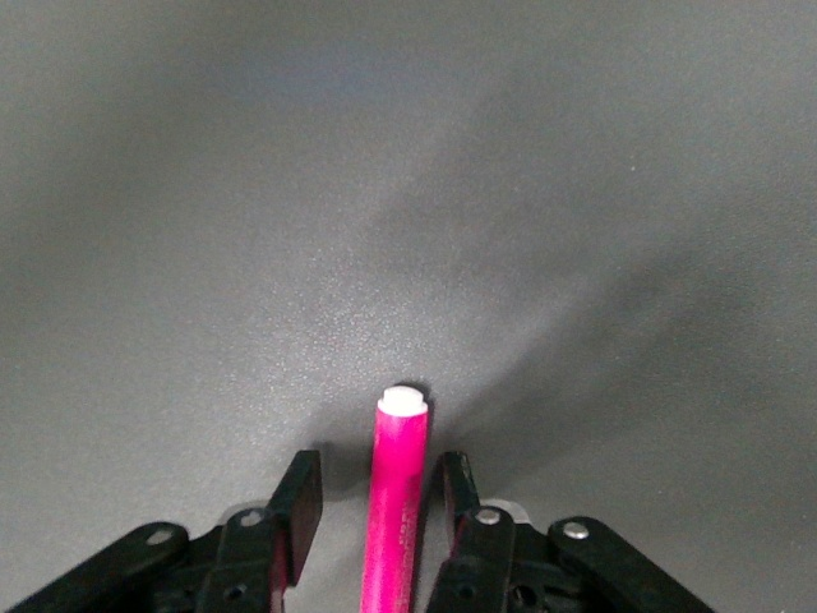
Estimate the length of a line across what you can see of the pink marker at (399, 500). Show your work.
Physical size ≈ 1.4 cm
Opposite edges: (370, 498), (418, 502)
Apparent size = √((418 - 370)² + (502 - 498)²) = 48 px
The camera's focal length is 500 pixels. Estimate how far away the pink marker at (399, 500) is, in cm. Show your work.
Depth = focal length × physical size / apparent size = 500 × 1.4 / 48 = 14.6 cm
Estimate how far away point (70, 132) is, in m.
0.159
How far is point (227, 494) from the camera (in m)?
0.160
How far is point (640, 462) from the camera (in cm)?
14.4
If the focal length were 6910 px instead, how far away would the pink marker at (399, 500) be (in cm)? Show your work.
Depth = focal length × physical size / apparent size = 6910 × 1.4 / 48 = 201.5 cm
